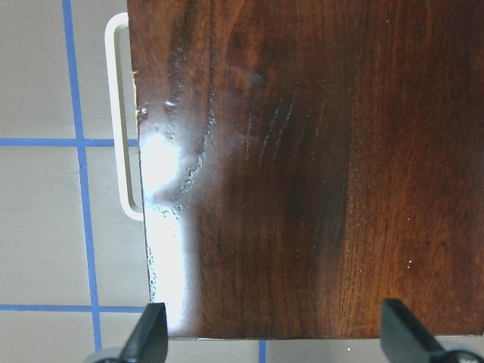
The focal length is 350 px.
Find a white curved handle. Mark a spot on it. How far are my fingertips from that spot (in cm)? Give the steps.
Where the fingertips would meet: pixel (271, 308), depth ≈ 16.0 cm
White curved handle: pixel (118, 22), depth ≈ 27.0 cm
Forward = object depth − fingertip depth = 27.0 − 16.0 = 11.0 cm
Right of the fingertips ≈ -10.9 cm
Down from the fingertips ≈ -18.1 cm
Straight-line distance = √(forward² + right² + down²) = √(11.0² + (-10.9)² + (-18.1)²) = 23.8 cm
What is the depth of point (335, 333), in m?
0.272
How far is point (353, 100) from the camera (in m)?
0.235
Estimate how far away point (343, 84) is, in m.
0.233
